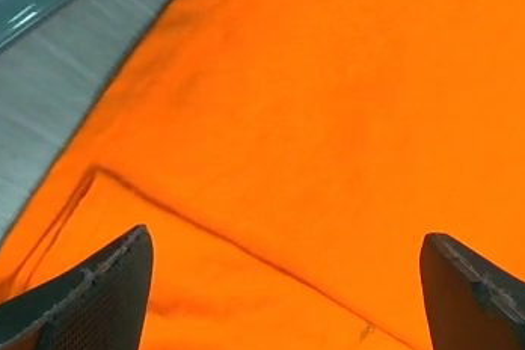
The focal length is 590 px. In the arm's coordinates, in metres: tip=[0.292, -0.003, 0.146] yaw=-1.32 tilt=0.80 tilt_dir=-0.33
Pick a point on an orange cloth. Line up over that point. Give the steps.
Orange cloth: pixel (328, 106)
Going straight down, the gripper lands at: (146, 148)
Gap right in the image ≈ 0.091 m
Gap up in the image ≈ 0.014 m
Image right, in the arm's axes = (cos(yaw), sin(yaw)) = (cos(-1.32), sin(-1.32)) = (0.248, -0.969)
Image up, in the arm's axes = (-sin(yaw), cos(yaw)) = (0.969, 0.248)
Move = gap right * image right + gap up * image up = 0.091 * (0.248, -0.969) + 0.014 * (0.969, 0.248) = (0.036, -0.085) m
Goal = tip + move = (0.292, -0.003) + (0.036, -0.085) = (0.328, -0.088) m
Length of the move = sqrt(0.036^2 + (-0.085)^2) = 0.092 m
Lined up before the move (within 0.02 m)? 0.092 >= 0.02, so no
